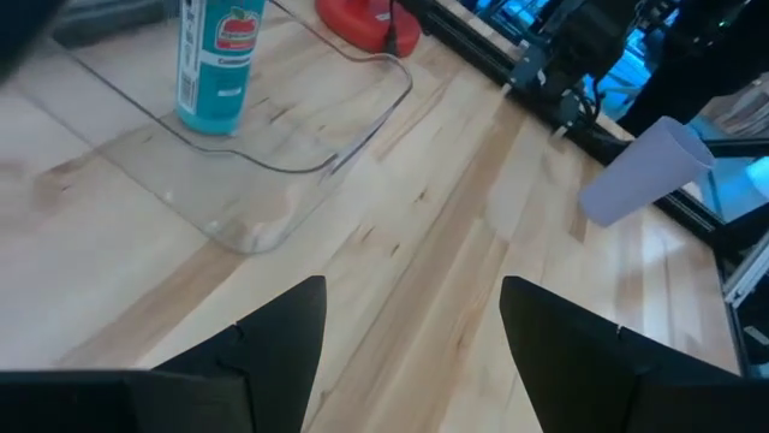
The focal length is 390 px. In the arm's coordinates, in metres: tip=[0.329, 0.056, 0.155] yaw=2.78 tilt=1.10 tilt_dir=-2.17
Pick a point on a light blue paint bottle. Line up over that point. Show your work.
Light blue paint bottle: pixel (220, 22)
Going straight down, the gripper lands at: (289, 422)
Gap right in the picture: about -0.101 m
Gap up in the picture: about 0.195 m
Picture right, in the arm's axes = (cos(yaw), sin(yaw)) = (cos(2.78), sin(2.78)) = (-0.935, 0.354)
Picture up, in the arm's axes = (-sin(yaw), cos(yaw)) = (-0.354, -0.935)
Move = gap right * picture right + gap up * picture up = -0.101 * (-0.935, 0.354) + 0.195 * (-0.354, -0.935) = (0.025, -0.218) m
Goal = tip + move = (0.329, 0.056) + (0.025, -0.218) = (0.354, -0.162) m
Distance to move = sqrt(0.025^2 + (-0.218)^2) = 0.219 m
Lined up before the move (within 0.02 m)? 0.219 >= 0.02, so no
